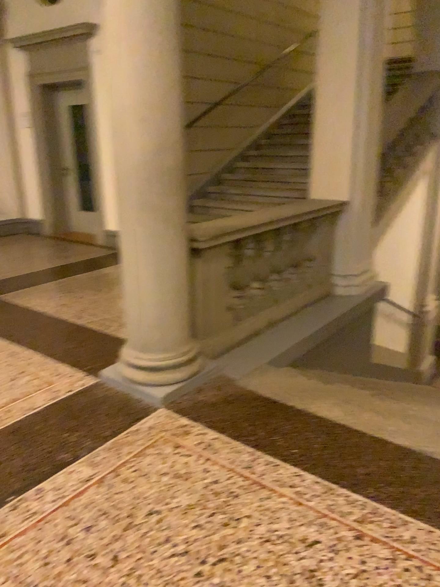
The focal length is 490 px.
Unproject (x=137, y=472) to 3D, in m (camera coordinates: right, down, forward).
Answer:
(-0.37, 0.84, 2.20)

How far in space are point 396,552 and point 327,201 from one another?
3.10m

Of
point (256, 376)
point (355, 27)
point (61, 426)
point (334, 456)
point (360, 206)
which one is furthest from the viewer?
point (360, 206)

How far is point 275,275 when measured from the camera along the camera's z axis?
3.85m

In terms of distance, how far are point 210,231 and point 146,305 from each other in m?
0.63

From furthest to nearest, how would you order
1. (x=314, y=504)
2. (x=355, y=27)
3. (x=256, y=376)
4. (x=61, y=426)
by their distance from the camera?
(x=355, y=27) > (x=256, y=376) > (x=61, y=426) > (x=314, y=504)

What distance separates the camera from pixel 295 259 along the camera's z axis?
4016mm

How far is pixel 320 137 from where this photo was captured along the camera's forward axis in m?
4.49

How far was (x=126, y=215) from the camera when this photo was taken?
2.66 m

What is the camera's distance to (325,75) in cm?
436

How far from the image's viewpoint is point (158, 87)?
7.99 feet

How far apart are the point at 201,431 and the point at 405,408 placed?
44.8 inches

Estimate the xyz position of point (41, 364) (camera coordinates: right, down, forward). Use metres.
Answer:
(-1.19, 0.52, 3.27)

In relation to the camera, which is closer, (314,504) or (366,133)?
(314,504)

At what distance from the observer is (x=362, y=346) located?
4.54 m

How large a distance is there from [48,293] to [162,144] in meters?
2.66

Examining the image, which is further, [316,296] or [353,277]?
[353,277]

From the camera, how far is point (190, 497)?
6.72 feet

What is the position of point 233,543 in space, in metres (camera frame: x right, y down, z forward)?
(0.05, 0.95, 1.82)

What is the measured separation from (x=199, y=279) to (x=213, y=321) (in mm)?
335

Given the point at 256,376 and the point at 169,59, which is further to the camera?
the point at 256,376

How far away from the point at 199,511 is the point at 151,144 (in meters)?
1.75

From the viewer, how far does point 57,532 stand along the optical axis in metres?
1.88
